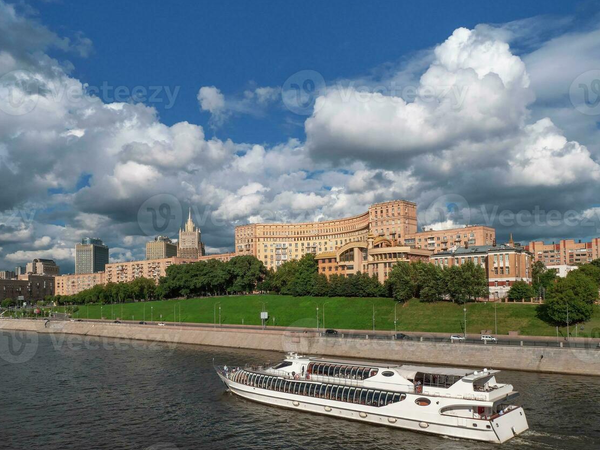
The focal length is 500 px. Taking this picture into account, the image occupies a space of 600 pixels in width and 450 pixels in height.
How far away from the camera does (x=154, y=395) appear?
5296 cm

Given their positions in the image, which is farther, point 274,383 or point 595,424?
point 274,383

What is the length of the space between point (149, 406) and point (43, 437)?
35.0ft

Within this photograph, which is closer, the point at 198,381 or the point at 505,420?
the point at 505,420

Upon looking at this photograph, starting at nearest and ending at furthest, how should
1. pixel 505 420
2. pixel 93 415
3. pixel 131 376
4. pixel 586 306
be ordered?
pixel 505 420 → pixel 93 415 → pixel 131 376 → pixel 586 306

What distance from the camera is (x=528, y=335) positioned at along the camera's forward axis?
78668 mm

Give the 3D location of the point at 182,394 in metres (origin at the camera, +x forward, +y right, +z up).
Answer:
(53.63, -12.65, -18.26)

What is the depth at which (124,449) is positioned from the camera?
36722 millimetres

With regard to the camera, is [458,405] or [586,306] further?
[586,306]

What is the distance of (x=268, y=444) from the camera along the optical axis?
38467mm

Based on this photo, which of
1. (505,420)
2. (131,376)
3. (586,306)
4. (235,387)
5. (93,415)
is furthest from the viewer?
(586,306)

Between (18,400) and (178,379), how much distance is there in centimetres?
1741

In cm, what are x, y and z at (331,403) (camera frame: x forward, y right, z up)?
(4679, 290, -1667)

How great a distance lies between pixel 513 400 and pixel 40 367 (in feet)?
207

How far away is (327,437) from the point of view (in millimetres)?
40552

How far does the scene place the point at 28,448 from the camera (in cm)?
3714

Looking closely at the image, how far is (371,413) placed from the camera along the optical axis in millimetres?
44121

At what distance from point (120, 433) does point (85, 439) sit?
262cm

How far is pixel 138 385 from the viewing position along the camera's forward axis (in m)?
58.3

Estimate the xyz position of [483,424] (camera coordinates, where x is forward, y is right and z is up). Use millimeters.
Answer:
(38285, 14040, -15279)

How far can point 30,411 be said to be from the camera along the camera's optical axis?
47530 mm

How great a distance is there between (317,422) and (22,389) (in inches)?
1407

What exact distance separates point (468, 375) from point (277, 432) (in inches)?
659
